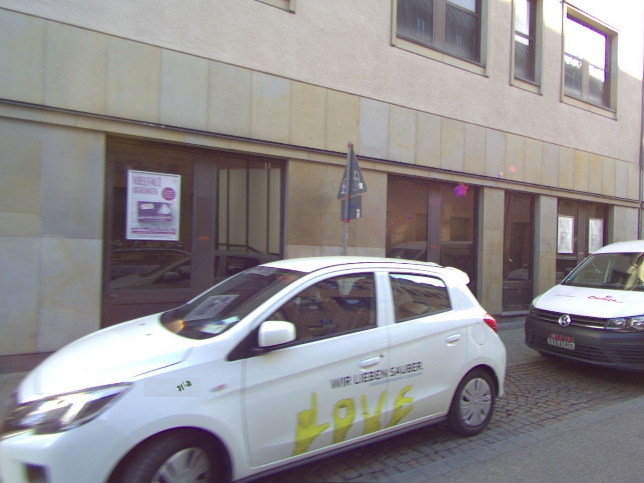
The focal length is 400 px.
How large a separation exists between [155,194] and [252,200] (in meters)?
1.31

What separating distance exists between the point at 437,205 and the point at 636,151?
7.42 meters

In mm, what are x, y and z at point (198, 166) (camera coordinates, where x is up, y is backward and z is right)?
(1010, -5650, -1721)

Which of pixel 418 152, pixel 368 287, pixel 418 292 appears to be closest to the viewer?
pixel 368 287

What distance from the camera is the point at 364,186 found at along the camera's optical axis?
22.2 ft

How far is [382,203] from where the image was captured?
22.4ft

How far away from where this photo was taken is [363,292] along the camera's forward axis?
10.5 feet

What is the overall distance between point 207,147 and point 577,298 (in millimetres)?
5377

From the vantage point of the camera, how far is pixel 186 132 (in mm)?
5468

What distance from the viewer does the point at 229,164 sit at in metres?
5.94

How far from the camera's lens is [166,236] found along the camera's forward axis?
5.51 m

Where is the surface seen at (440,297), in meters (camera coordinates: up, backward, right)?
(-0.48, -3.48, 1.06)

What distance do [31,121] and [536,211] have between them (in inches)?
360

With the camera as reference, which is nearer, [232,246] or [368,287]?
[368,287]

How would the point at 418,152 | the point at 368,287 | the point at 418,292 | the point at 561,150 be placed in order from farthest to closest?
the point at 561,150 → the point at 418,152 → the point at 418,292 → the point at 368,287

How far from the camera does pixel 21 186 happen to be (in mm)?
4703

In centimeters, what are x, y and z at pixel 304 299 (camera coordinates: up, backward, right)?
(-57, -409, -18)

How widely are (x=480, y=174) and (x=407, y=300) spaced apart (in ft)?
16.8

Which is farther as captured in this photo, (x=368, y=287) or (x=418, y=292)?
(x=418, y=292)

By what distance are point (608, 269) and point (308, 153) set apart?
541 cm

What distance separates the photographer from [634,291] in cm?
474

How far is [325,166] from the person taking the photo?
21.0 feet

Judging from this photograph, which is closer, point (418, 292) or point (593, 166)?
point (418, 292)
